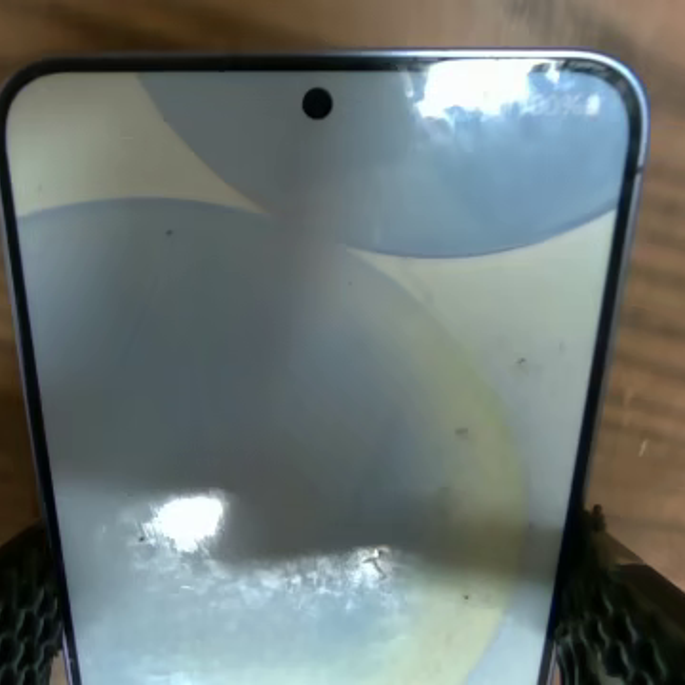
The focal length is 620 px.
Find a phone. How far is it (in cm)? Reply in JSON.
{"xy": [316, 231], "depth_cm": 6.8}
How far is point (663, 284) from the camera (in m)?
0.085
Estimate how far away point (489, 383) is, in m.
0.075
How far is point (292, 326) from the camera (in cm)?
7.2
